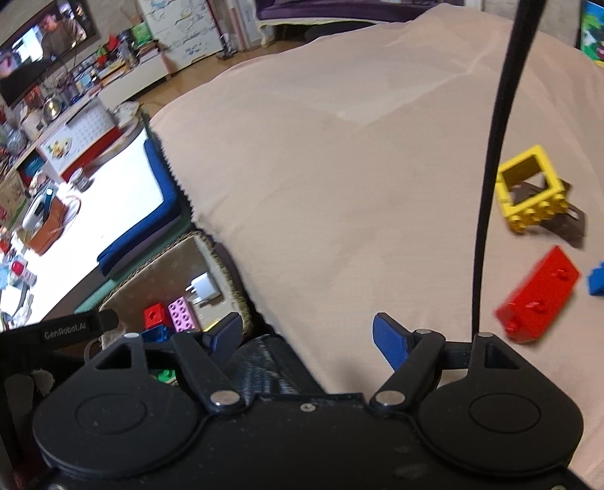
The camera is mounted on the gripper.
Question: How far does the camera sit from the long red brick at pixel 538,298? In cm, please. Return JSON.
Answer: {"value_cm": 15.2}

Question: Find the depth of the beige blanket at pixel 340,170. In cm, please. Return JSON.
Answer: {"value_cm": 30.5}

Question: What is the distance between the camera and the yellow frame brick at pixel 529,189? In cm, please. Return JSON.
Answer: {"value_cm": 20.1}

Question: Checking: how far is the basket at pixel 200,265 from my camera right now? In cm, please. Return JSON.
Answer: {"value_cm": 40.7}

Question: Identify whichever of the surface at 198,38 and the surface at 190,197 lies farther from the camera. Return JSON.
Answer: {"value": "surface at 198,38"}

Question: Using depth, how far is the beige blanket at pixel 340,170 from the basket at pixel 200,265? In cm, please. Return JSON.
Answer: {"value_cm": 25.2}

